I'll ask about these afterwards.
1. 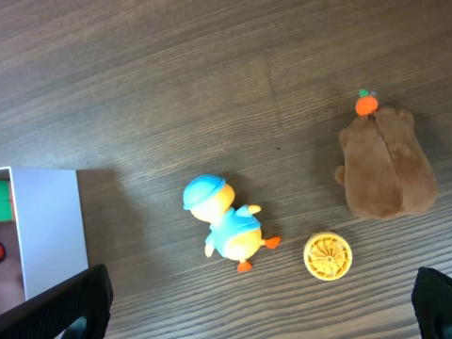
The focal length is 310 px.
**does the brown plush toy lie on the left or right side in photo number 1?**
right

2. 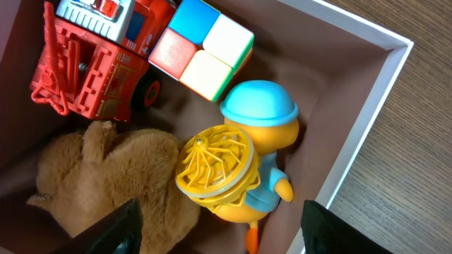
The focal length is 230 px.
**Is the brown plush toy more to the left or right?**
left

